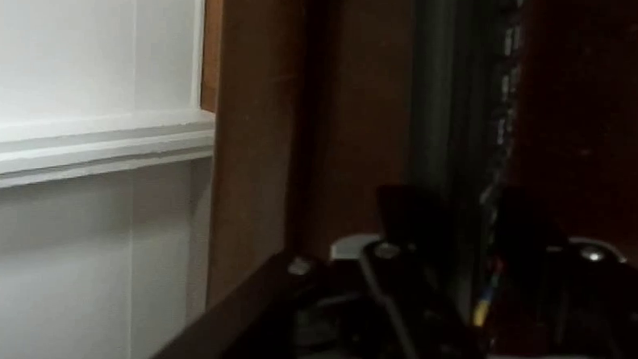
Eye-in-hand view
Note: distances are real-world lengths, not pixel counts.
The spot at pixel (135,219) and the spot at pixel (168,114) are 0.31 m apart.
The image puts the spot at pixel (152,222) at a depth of 1.65 m.
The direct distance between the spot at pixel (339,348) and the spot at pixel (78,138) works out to 1.31 m.
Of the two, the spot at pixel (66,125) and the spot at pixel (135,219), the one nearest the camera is the spot at pixel (66,125).
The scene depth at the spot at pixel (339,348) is 0.12 m.
